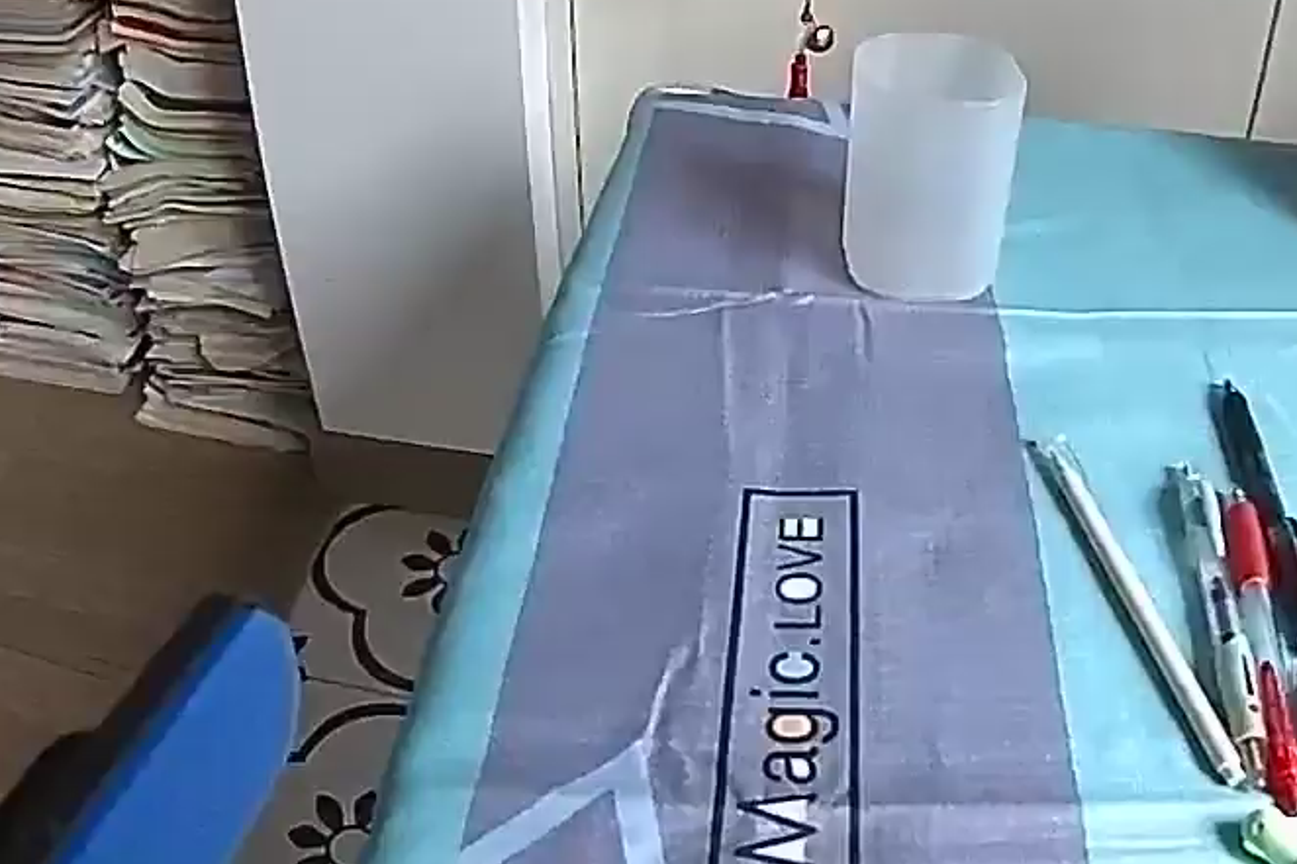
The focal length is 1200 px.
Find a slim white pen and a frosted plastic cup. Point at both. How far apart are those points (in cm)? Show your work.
Slim white pen: at (1053, 455), depth ≈ 43.1 cm
Frosted plastic cup: at (888, 234), depth ≈ 49.8 cm
Offset across the image ≈ 10.0 cm
Depth offset = 49.8 - 43.1 = 6.7 cm
Total distance = √(offset across the image² + depth offset²) = √(10.0² + 6.7²) = 12.0 cm
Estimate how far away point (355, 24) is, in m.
0.823
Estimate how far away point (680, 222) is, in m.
0.548
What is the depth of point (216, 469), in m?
1.101
